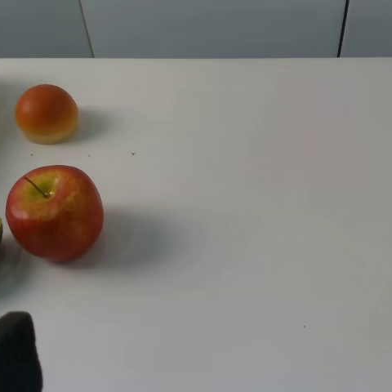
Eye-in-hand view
> Camera-to-apple at x=56, y=214 range?
The range from the camera to the apple at x=56, y=214 is 40.1 cm.
> the apple at x=56, y=214 how wide
The breadth of the apple at x=56, y=214 is about 7.5 cm.
